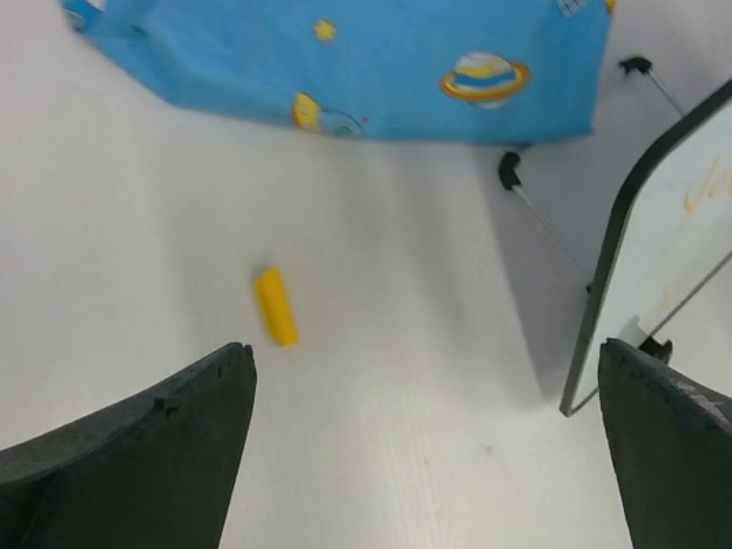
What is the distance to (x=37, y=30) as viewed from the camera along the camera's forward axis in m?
0.326

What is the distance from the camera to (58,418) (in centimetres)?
29.8

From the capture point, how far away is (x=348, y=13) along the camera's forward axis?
0.346 meters

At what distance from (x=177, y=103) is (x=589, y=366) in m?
0.258

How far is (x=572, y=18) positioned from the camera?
378 mm

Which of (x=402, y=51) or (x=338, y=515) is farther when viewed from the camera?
(x=402, y=51)

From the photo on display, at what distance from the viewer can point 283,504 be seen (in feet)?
1.035

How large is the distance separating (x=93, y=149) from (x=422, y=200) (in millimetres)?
180

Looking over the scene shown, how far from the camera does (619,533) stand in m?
0.360

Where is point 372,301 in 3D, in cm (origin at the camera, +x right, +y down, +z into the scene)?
(0.5, 1.6, 34.5)

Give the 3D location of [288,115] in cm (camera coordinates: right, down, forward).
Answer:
(-4.2, -8.8, 33.4)

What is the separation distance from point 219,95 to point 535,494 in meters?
0.293

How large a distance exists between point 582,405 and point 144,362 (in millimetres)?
244

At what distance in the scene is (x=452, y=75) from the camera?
35.5 cm

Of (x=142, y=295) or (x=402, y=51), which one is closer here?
(x=142, y=295)

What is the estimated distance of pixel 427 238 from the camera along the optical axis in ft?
1.181

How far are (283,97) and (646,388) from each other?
0.879 feet

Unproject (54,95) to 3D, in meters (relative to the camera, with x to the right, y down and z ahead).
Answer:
(-0.159, -0.092, 0.322)

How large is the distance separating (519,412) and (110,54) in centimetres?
30.6

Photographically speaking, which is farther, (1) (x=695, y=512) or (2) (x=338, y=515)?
(2) (x=338, y=515)

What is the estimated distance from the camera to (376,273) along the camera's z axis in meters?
0.349

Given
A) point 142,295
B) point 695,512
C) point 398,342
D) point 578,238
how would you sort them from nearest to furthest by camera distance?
point 695,512
point 142,295
point 398,342
point 578,238

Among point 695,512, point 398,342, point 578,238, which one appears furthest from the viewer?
point 578,238
